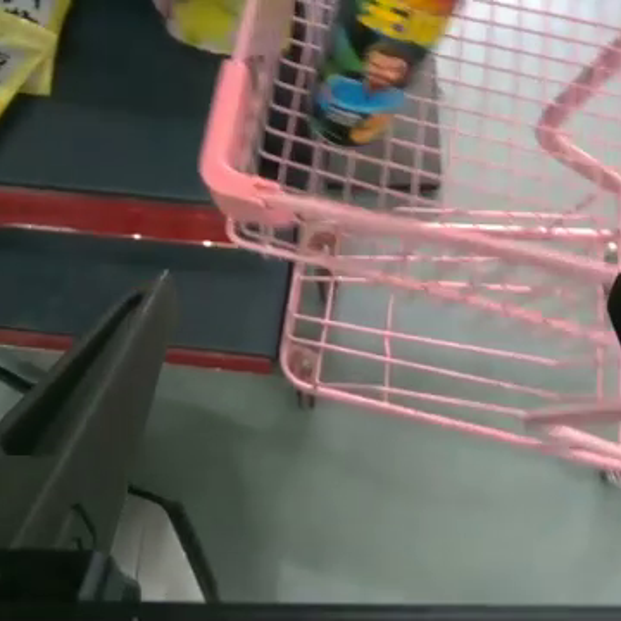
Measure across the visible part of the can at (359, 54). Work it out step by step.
Real span ≈ 5.4 cm
Edge pixels: (330, 41), (411, 79)
Apparent span = √((411 − 330)² + (79 − 41)²) = 89 px
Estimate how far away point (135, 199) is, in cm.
51.4
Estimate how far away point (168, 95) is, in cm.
54.5
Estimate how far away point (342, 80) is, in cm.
36.0
